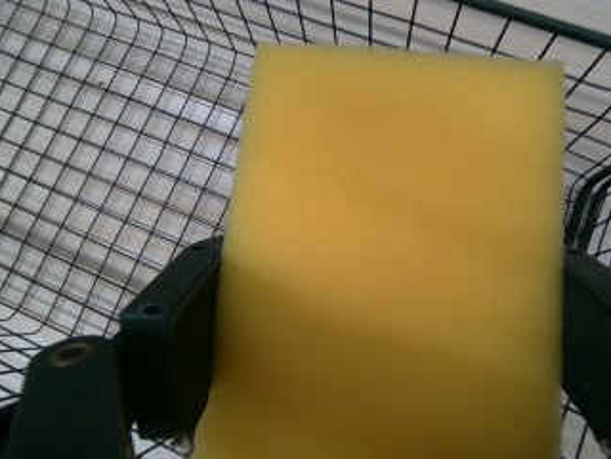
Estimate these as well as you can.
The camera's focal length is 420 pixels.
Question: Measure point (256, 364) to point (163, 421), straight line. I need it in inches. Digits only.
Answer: 0.8

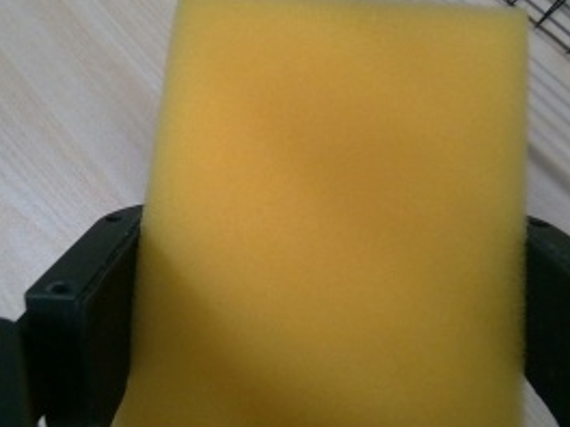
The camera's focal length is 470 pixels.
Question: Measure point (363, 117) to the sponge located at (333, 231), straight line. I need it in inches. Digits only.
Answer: 0.8

